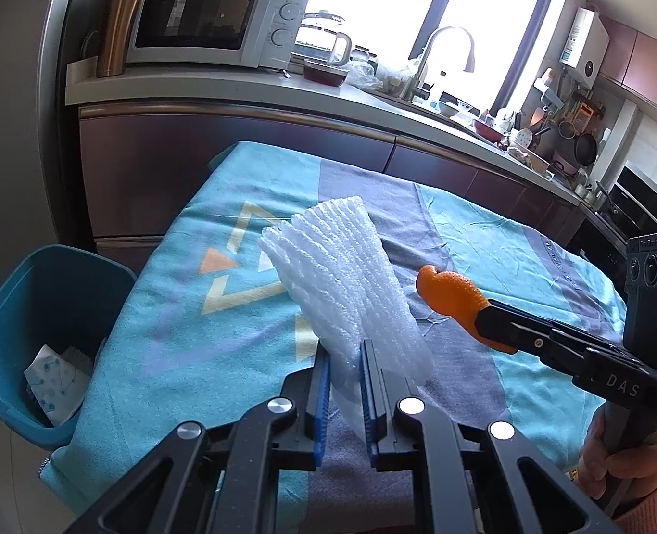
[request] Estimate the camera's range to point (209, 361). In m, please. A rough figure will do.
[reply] 0.16m
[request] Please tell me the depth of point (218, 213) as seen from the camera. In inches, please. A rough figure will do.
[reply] 11in
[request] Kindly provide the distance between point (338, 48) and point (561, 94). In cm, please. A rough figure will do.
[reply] 158cm
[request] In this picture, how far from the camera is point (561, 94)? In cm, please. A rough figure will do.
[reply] 122cm
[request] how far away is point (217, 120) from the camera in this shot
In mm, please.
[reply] 498mm
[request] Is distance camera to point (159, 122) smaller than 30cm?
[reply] no
